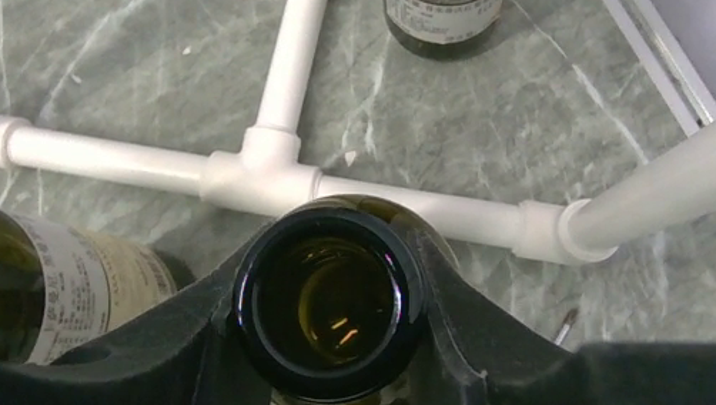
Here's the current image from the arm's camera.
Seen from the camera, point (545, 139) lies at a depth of 384 millimetres.
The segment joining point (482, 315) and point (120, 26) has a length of 399 millimetres.
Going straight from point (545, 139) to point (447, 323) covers 319 millimetres.
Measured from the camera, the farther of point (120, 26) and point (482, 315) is point (120, 26).
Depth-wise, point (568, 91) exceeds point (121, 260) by 112 millimetres.
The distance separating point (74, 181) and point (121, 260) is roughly 152 millimetres.
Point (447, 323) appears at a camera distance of 89 millimetres.
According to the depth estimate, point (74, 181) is 401 millimetres from the camera.
